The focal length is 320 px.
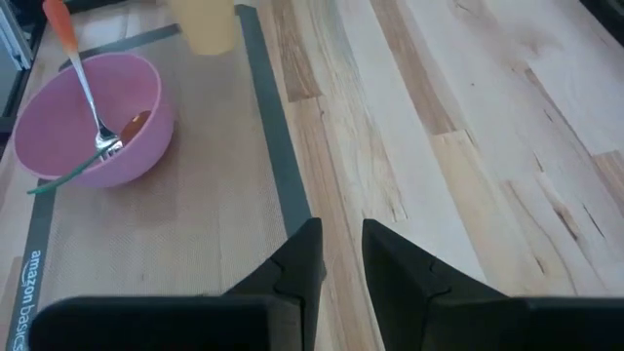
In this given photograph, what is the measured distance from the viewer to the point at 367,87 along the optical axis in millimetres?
348

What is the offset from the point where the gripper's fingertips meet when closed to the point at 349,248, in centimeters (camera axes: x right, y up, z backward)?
(2.1, -4.3, -16.3)

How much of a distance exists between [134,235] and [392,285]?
30.5cm

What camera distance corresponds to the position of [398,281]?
72 millimetres

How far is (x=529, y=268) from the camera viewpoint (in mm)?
244

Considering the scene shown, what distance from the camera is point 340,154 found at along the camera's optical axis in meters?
0.32

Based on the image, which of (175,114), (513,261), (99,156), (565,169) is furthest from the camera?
(175,114)

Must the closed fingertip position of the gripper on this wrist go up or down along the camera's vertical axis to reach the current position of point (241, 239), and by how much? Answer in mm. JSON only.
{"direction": "down", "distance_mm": 39}

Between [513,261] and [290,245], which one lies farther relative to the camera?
[513,261]

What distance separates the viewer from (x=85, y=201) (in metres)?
0.34

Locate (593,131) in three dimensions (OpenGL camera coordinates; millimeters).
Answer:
(257, 42, -286)

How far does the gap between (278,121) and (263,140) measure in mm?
28

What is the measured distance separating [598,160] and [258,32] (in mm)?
393

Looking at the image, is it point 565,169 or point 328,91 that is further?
point 328,91

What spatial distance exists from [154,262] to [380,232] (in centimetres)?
26.9

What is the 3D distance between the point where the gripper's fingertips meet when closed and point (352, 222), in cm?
17.6

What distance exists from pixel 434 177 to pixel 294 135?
0.476 feet

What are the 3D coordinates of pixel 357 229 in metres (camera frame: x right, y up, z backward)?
(0.039, -0.046, -0.278)

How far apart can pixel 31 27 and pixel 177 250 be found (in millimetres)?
476

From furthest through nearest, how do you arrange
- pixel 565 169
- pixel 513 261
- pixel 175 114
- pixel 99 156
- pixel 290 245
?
pixel 175 114
pixel 99 156
pixel 565 169
pixel 513 261
pixel 290 245

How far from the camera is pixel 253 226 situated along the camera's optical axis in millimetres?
294

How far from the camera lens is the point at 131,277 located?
0.950ft

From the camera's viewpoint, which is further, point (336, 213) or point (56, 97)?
point (56, 97)

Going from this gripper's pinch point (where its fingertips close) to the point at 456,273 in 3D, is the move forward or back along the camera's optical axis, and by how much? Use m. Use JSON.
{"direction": "back", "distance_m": 0.042}

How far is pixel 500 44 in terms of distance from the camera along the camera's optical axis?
1.138ft

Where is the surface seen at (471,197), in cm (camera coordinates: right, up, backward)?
(13.9, -1.8, -27.6)

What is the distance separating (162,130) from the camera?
30.2cm
